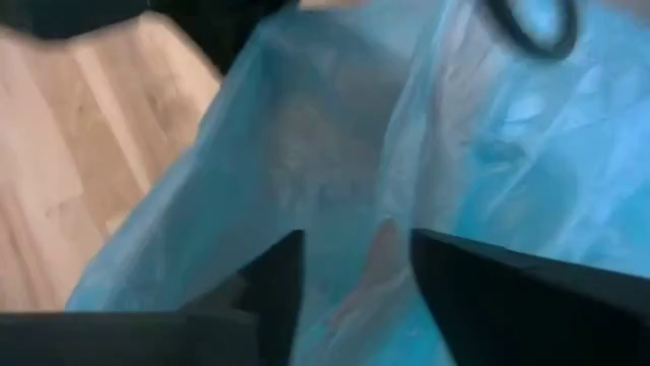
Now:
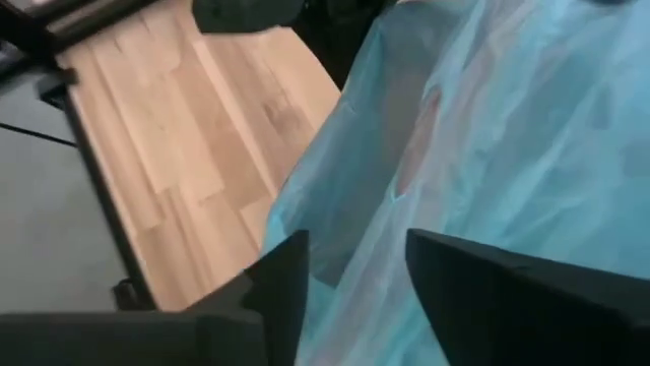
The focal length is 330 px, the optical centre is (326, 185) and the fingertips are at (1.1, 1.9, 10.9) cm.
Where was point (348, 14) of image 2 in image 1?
[237, 11]
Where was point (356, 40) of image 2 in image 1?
[237, 44]
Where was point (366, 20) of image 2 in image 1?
[249, 21]
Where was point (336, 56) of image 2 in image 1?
[223, 49]
